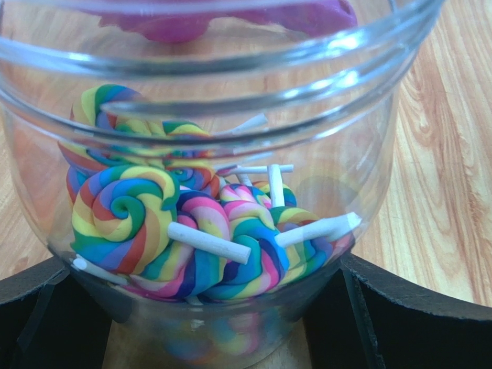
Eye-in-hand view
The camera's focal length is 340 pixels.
Report the distance the purple scoop at 321,17 lies ahead of the fingertips along the gripper's heading. (in inches) Leave out the unit. 6.3
Relative to the TCP, is the purple scoop at 321,17 off to the right? Yes.
Robot, how far are your fingertips from the jar at 167,223? (in inches) Leave out the unit. 3.2
